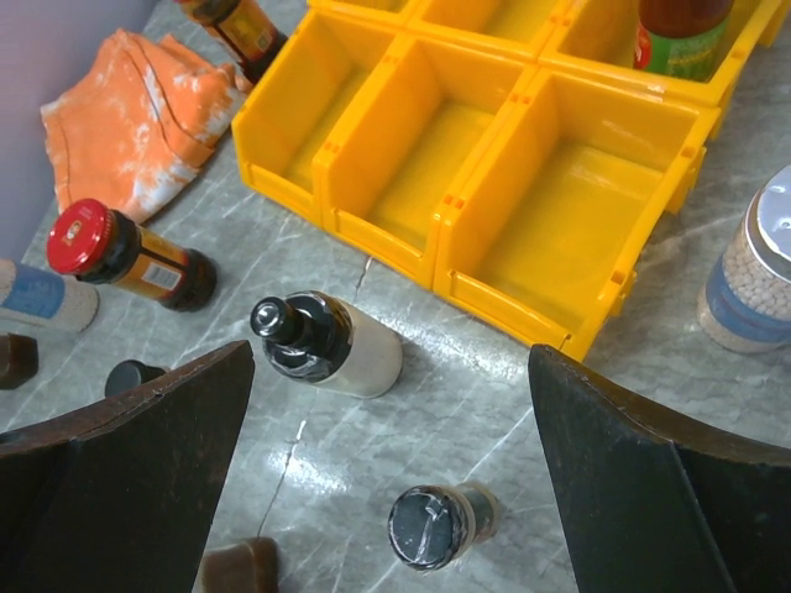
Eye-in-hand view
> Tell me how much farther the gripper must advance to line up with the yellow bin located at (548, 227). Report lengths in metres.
about 0.207 metres
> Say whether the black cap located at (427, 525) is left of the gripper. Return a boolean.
false
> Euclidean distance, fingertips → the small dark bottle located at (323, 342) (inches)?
about 6.3 inches
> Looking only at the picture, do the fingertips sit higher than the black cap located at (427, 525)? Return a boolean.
true
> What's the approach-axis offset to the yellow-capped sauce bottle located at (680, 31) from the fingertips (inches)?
about 9.2 inches
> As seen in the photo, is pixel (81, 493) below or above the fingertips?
below
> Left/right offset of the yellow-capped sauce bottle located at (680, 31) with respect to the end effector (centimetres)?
right: 17.2 centimetres
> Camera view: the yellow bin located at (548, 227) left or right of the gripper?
right
